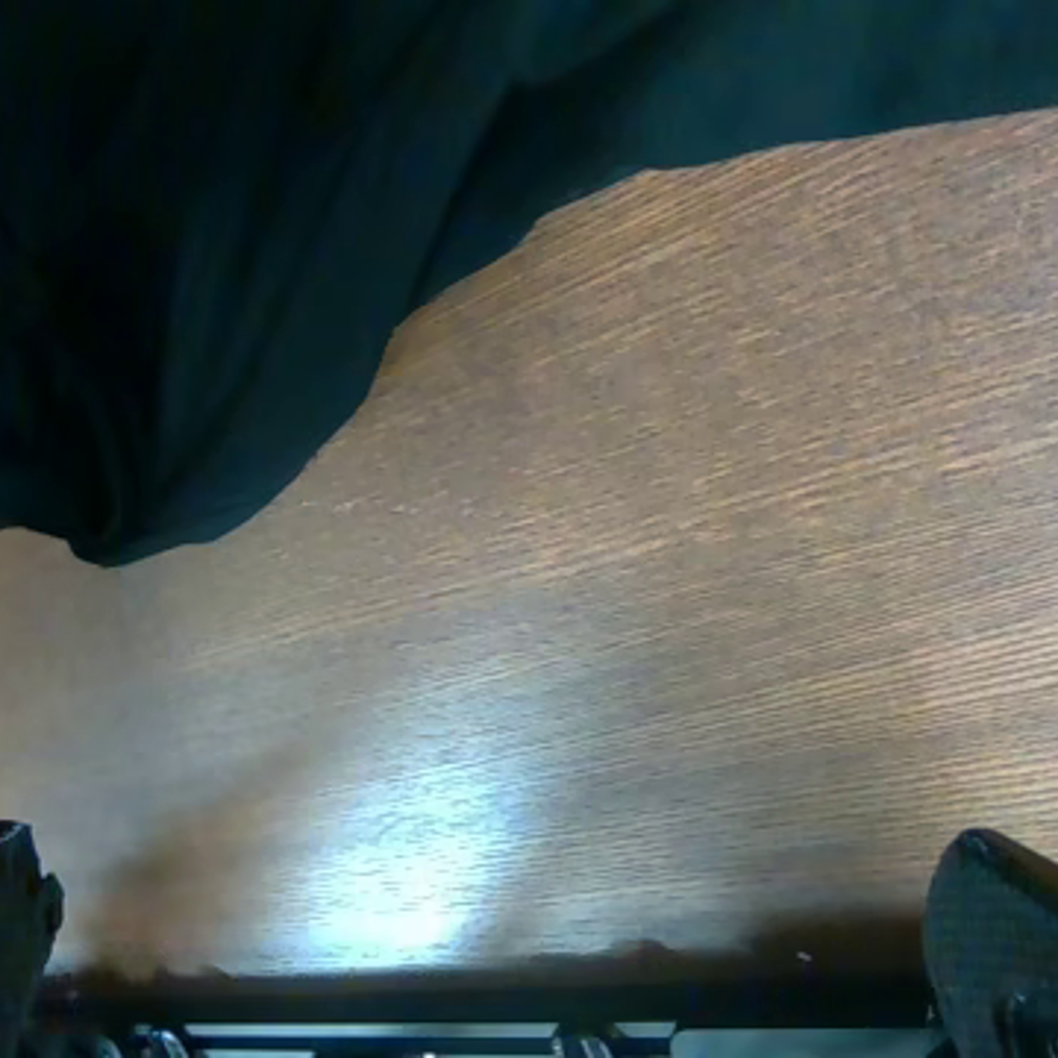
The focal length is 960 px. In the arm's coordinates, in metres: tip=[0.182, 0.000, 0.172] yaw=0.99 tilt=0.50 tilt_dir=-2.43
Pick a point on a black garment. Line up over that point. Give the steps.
Black garment: pixel (239, 166)
Going straight down, the gripper lands at: (815, 477)
Offset right in the image ≈ -0.176 m
Offset up in the image ≈ 0.081 m
Image right, in the arm's axes = (cos(yaw), sin(yaw)) = (cos(0.99), sin(0.99)) = (0.549, 0.836)
Image up, in the arm's axes = (-sin(yaw), cos(yaw)) = (-0.836, 0.549)
Move = offset right × image right + offset up × image up = -0.176 × (0.549, 0.836) + 0.081 × (-0.836, 0.549) = (-0.164, -0.103) m
New position = tip + move = (0.182, 0.000) + (-0.164, -0.103) = (0.018, -0.103) m
Distance to move = √((-0.164)² + (-0.103)²) = 0.194 m
Lined up before moving (within 0.02 m)? 0.194 ≥ 0.02, so no
